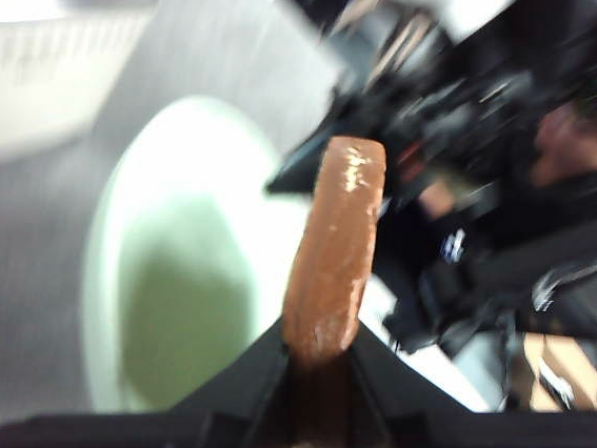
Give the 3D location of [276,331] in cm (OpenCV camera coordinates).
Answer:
(-0.5, 2.5, 11.1)

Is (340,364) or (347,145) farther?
(347,145)

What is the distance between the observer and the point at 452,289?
1.668 feet

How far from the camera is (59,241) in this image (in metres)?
0.405

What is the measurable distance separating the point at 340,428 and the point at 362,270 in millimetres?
35

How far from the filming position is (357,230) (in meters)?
0.105

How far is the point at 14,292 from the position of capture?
0.363 m

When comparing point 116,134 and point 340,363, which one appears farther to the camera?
point 116,134

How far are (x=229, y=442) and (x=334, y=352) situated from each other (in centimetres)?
3.8

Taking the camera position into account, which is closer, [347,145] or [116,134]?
[347,145]

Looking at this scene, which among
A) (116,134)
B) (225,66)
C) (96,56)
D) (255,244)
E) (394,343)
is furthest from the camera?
(225,66)

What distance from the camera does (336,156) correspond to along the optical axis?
0.121 metres

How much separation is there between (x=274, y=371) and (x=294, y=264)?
24 mm

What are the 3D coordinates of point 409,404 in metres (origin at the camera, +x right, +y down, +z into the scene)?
(0.019, 0.030, 0.080)

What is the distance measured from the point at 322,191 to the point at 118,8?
1.006 feet

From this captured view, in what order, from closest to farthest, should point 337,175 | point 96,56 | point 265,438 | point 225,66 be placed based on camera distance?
1. point 265,438
2. point 337,175
3. point 96,56
4. point 225,66

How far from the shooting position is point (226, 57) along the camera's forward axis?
0.726m

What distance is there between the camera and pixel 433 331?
0.537 metres

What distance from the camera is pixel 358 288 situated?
0.101 meters

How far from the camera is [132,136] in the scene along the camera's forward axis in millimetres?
519

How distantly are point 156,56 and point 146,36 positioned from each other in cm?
3.5

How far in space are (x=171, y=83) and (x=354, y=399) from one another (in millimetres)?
574

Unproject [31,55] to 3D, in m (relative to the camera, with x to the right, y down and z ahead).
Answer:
(-0.175, -0.111, 0.323)
